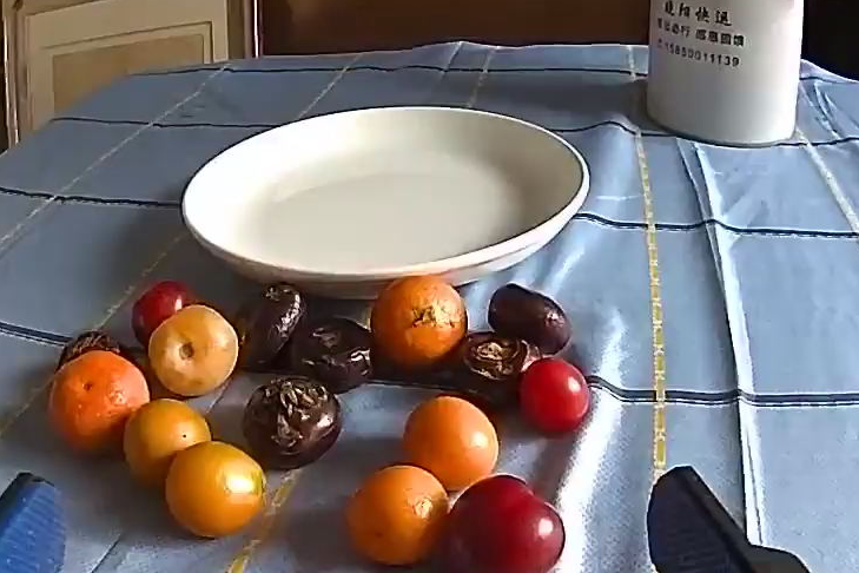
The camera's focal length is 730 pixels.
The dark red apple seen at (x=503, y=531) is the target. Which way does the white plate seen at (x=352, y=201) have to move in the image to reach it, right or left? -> right
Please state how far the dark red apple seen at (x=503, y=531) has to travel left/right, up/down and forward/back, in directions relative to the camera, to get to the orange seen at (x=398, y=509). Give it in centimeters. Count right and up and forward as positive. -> -3.3, 0.2, 1.8
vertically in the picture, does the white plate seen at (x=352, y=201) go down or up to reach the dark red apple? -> down
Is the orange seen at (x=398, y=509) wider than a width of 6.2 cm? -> No.
